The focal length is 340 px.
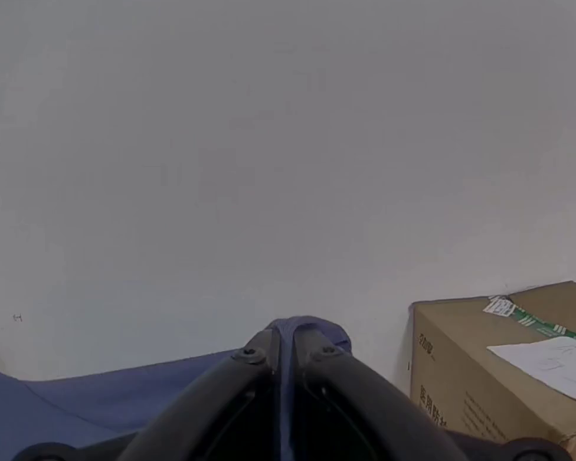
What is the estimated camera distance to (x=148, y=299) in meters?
0.851

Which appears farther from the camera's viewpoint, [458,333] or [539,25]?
[539,25]

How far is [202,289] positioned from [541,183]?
99.5 centimetres

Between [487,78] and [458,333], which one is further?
[487,78]

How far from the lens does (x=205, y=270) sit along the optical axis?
2.756ft

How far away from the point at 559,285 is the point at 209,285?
0.991m

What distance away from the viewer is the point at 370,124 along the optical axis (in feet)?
2.646

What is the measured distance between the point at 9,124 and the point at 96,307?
27.74 inches

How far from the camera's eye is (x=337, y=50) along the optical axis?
0.801 meters

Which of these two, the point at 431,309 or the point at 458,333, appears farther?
the point at 431,309

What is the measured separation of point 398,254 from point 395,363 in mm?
298

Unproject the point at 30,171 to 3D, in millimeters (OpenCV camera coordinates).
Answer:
(-822, -160, 856)

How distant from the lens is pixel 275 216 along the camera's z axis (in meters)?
0.827

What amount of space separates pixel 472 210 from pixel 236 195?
61.9 cm

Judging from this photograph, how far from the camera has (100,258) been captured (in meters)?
0.853

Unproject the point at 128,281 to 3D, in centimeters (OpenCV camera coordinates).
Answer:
(-43.3, 14.9, 85.1)

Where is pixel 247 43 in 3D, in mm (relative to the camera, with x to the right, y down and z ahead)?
(-113, -505, 812)

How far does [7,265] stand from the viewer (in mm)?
874

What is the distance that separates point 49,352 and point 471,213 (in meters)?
1.338

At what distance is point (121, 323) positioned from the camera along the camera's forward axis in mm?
857

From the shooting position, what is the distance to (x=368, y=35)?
79.4cm
